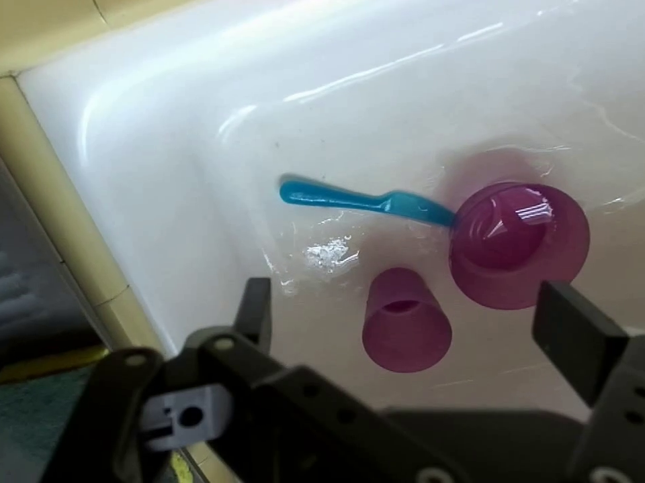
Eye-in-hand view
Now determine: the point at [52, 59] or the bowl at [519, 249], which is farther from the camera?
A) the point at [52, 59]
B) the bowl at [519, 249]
B
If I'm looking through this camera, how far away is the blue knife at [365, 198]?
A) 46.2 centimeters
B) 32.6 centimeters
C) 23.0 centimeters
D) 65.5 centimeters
A
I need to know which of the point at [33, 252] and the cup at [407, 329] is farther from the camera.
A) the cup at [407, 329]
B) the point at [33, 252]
A
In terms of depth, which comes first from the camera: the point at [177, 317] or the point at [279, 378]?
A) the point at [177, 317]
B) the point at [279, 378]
B
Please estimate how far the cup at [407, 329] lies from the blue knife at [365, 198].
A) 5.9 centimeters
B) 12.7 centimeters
B
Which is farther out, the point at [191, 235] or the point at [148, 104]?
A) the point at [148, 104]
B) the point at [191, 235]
B
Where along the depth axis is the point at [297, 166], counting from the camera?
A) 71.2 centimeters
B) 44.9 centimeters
B
